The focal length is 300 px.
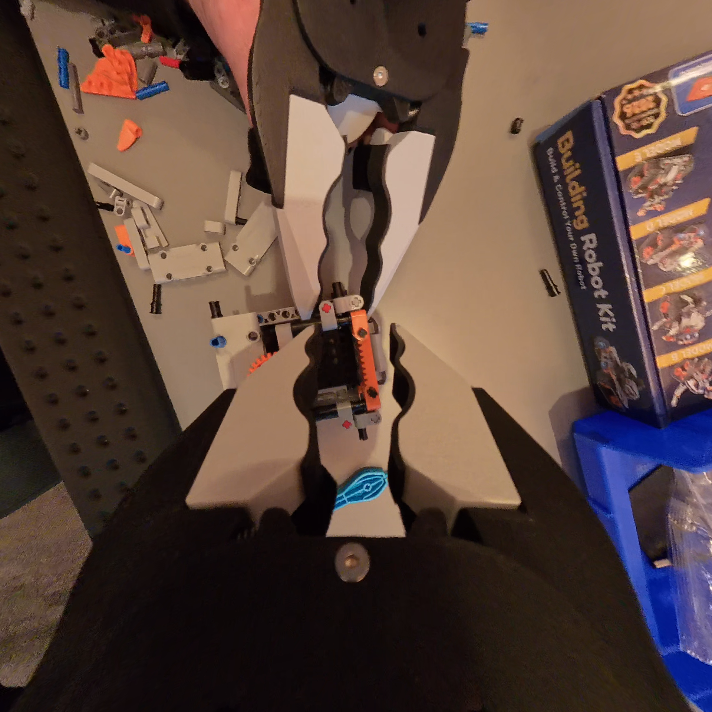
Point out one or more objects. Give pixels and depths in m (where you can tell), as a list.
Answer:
- dark perforated board [69,308]: 0.225 m
- blue storage bin [624,454]
- boxed robot kit [635,246]: 0.192 m

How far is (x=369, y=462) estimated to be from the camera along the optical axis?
273 millimetres

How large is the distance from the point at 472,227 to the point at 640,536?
1.091 ft

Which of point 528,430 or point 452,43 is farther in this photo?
point 528,430

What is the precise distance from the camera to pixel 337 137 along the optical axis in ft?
0.420

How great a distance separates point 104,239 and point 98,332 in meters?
0.072

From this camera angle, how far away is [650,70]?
230 millimetres

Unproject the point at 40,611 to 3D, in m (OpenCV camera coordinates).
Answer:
(-1.148, 0.930, 1.087)

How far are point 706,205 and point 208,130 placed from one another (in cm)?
34.4

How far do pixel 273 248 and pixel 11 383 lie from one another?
1.013ft

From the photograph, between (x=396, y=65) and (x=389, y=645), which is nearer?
(x=389, y=645)

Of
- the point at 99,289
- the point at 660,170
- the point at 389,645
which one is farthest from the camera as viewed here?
the point at 99,289

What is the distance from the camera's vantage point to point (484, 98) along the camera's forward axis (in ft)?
0.756

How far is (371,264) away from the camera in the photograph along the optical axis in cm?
17.4

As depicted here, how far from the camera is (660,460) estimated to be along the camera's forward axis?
0.185 metres

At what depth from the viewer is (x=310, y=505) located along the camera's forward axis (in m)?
0.258

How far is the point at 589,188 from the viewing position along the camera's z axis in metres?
0.199

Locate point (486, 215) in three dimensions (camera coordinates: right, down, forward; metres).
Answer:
(0.106, -0.114, 0.243)
